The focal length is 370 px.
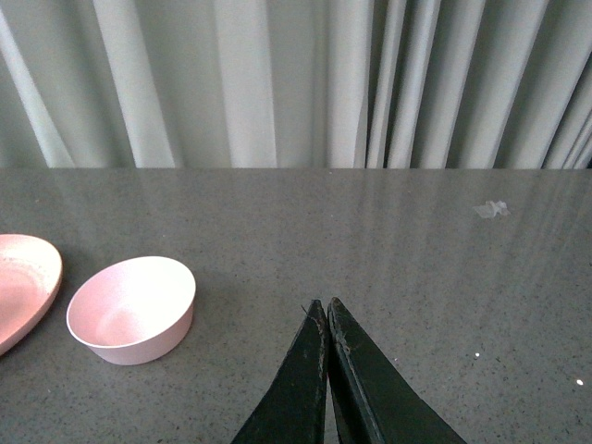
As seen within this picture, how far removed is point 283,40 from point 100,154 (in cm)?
40.8

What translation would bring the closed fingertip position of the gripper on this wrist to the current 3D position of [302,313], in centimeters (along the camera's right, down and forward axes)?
(-0.2, 6.9, 29.0)

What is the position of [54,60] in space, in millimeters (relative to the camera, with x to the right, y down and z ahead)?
(-387, -265, 583)

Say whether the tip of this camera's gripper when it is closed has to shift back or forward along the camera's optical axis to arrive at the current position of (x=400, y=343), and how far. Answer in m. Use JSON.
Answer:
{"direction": "forward", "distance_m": 0.257}

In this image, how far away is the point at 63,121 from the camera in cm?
64.1

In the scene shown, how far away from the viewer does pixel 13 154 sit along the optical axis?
707 millimetres

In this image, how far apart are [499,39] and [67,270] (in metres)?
0.681

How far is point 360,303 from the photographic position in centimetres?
40.2

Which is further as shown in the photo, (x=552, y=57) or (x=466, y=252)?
(x=552, y=57)

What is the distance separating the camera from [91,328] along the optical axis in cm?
35.3

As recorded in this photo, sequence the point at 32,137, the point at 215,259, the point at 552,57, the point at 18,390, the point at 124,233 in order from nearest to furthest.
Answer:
the point at 18,390
the point at 215,259
the point at 124,233
the point at 552,57
the point at 32,137

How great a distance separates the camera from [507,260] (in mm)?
465

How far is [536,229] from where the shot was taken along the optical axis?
520mm

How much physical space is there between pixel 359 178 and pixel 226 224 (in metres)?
0.260

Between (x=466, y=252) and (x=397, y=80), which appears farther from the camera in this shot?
(x=397, y=80)

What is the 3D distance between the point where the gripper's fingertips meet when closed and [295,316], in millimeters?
296

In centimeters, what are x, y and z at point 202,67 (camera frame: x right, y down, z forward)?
(-15.6, -26.4, 60.7)

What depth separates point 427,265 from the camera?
1.498ft

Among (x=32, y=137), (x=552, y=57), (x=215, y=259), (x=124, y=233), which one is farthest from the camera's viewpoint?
(x=32, y=137)

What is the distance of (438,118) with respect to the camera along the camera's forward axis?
0.622 metres

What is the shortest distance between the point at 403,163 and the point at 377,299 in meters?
0.348

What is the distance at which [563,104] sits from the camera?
0.583m

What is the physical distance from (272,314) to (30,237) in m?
0.323

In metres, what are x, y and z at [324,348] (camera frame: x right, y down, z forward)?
(0.006, 0.026, 0.079)

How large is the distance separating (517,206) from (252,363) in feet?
1.574

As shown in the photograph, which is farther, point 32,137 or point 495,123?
point 32,137

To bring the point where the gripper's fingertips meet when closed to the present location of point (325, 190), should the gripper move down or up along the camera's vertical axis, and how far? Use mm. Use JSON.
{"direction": "up", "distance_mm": 84}
